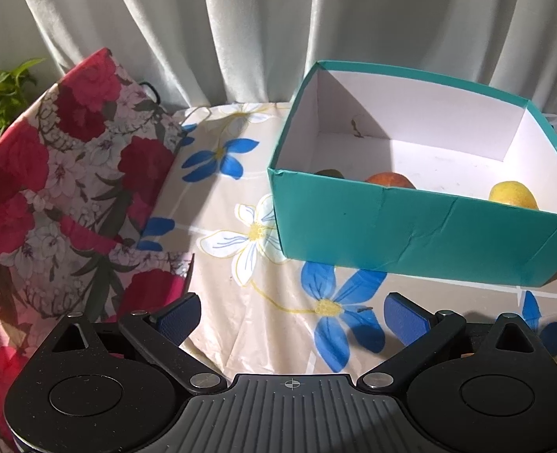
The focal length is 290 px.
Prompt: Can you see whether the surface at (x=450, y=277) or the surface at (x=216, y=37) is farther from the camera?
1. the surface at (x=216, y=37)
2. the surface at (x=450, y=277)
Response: 1

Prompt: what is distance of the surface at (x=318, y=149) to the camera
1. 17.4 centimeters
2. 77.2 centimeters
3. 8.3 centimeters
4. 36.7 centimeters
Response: 4

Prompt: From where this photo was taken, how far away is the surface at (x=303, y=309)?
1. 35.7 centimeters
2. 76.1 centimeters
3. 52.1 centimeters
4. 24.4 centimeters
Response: 4

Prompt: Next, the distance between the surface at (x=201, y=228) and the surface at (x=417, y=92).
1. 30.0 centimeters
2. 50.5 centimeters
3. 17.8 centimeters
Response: 1

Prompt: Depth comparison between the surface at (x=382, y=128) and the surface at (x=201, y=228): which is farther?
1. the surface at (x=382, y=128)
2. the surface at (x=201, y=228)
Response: 1

